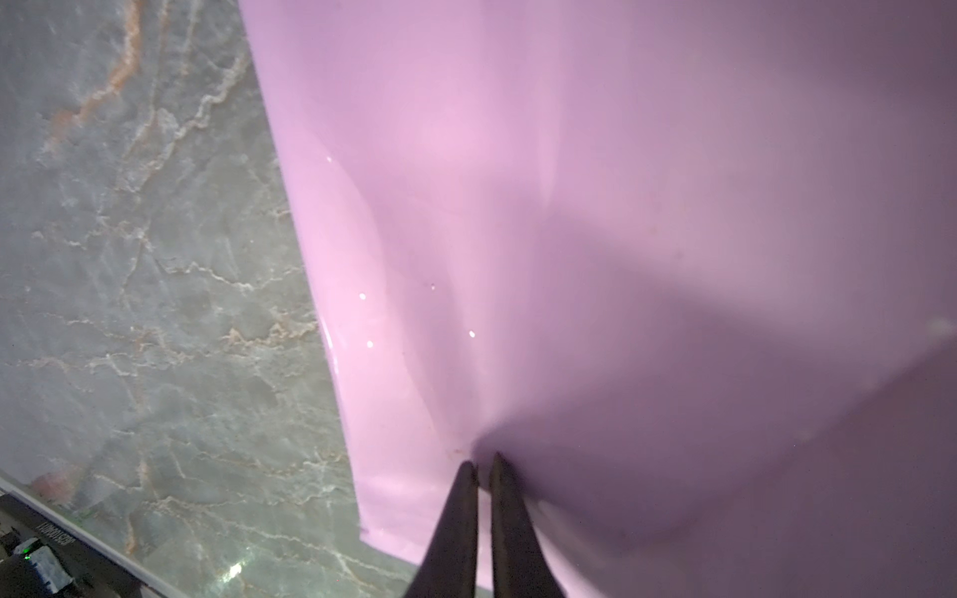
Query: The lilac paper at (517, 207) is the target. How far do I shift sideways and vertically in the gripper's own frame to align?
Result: 0.01 m to the right, 0.07 m up
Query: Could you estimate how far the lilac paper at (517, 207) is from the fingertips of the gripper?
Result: approx 0.07 m
